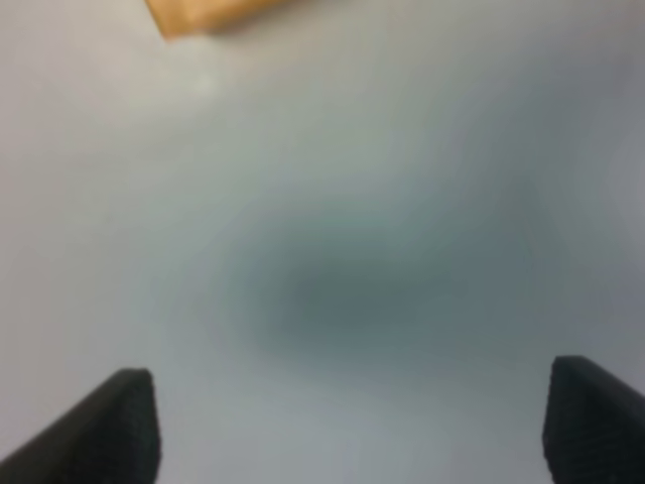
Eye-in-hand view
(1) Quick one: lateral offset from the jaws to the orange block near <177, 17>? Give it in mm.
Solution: 39 millimeters left
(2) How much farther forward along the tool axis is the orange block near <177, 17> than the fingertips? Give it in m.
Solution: About 0.074 meters
